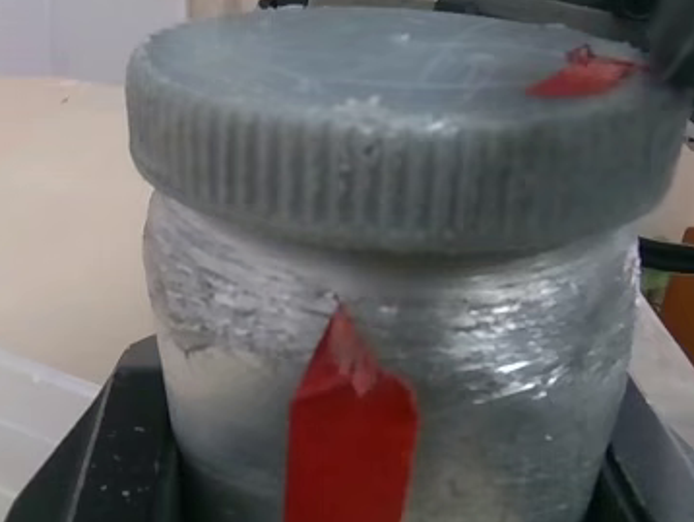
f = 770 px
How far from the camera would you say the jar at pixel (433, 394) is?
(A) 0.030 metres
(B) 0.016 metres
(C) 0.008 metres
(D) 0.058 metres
D
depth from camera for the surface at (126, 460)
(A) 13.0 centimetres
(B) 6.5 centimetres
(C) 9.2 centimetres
B
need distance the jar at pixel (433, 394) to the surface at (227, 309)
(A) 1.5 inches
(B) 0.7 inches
B
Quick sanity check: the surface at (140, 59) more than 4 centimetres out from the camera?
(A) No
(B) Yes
B
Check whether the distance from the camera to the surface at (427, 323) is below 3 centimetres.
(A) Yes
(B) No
B
